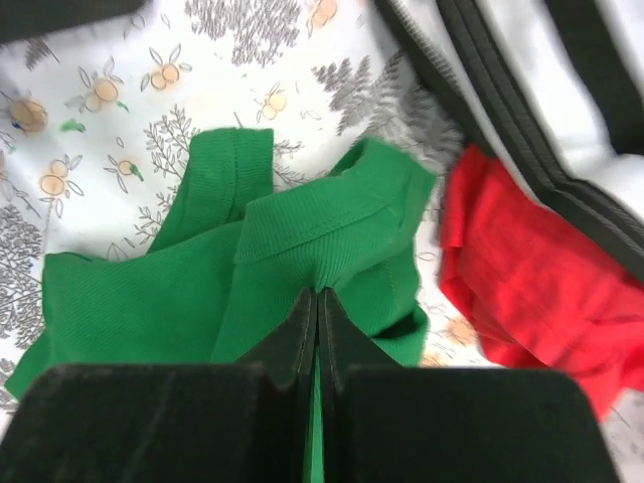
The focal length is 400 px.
Query: Compared to the spot at pixel (119,414), how much farther from the lens is the spot at pixel (40,170)?
(A) 9.5 centimeters
(B) 18.7 centimeters
Result: B
Query: I'd like to know which is nearer the camera: the spot at pixel (353,84) or the spot at pixel (283,355).
(A) the spot at pixel (353,84)
(B) the spot at pixel (283,355)
Result: B
Query: Please tell me the depth of the spot at pixel (289,143) as seen from the camera.
(A) 12.2 centimeters
(B) 23.0 centimeters
Result: B
